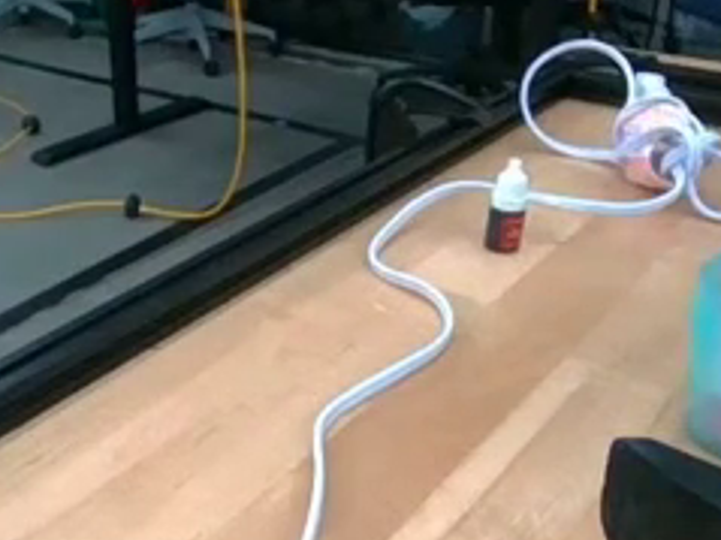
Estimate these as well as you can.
**Question:** how far is point x=137, y=212 from point x=7, y=411 in real life
[meters]
**Answer:** 2.16 m

**Question:** how far is point x=544, y=7 from point x=514, y=282 in real life
[meters]
**Answer:** 2.06 m

**Question:** how far is point x=662, y=532 from point x=104, y=245 in real life
[meters]
**Answer:** 2.32 m

**Question:** What's the depth of point x=137, y=212 in this frame? [meters]
**Answer:** 2.48 m

**Question:** Work out how much farther point x=182, y=161 lies from the camera than point x=514, y=282 does. [meters]
**Answer:** 2.37 m

